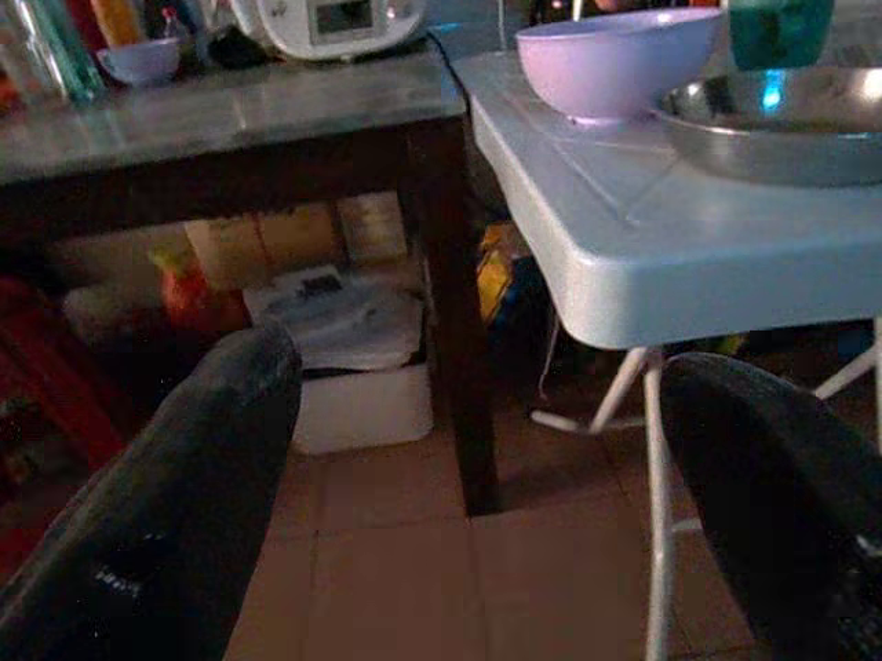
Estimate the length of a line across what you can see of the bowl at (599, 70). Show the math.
Real size ≈ 12.1 cm
Endpoints: (529, 80), (708, 55)
Size in pixels = √((708 - 529)² + (80 - 55)²) = 181 px
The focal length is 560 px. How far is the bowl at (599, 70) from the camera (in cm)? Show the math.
Distance = focal length · real size / size in pixels = 560 · 12.1 / 181 = 37.4 cm
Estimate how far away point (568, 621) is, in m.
0.826
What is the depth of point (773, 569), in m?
0.070
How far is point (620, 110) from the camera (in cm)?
38.7
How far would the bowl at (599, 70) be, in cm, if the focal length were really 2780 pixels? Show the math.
Distance = focal length · real size / size in pixels = 2780 · 12.1 / 181 = 185.8 cm
